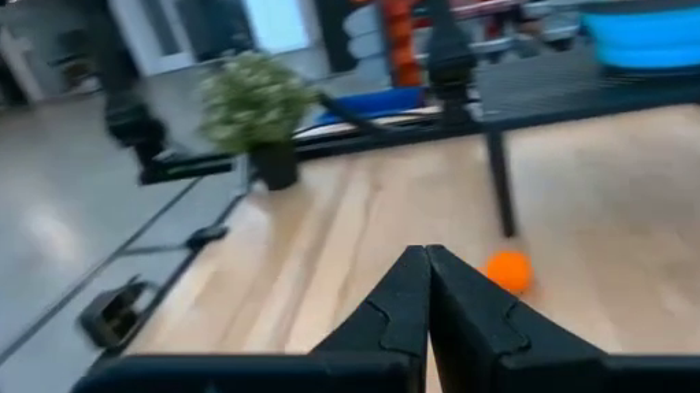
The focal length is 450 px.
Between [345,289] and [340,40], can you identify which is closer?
[345,289]

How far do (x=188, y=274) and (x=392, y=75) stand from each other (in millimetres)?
2514

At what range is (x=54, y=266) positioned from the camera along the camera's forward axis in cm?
264.2

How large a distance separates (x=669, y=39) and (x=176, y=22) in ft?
19.750

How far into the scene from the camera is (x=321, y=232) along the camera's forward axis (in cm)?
58.5

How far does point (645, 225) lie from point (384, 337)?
474mm

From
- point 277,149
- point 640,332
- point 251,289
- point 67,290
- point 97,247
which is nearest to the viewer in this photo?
point 640,332

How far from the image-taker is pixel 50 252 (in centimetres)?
280.9

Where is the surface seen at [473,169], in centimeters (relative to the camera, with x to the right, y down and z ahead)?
(18.0, -4.0, 63.3)

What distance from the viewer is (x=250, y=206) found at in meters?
0.716

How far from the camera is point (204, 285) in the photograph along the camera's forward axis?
21.45 inches

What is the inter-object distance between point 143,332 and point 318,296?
19.7 centimetres

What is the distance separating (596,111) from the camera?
0.389 metres

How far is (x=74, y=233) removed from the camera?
2.970 m

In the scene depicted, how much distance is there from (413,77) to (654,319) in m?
2.655

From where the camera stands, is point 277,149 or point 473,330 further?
point 277,149

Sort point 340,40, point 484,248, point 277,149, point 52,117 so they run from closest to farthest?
point 484,248, point 277,149, point 340,40, point 52,117

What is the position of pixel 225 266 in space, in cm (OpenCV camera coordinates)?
(-15.6, 8.8, 57.1)

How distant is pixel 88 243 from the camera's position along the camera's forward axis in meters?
2.771

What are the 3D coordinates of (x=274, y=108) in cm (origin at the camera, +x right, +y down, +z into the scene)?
(-10.7, -12.6, 64.1)

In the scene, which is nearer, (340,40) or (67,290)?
(67,290)

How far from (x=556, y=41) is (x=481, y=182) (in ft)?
6.120

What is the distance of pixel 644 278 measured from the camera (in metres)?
0.372
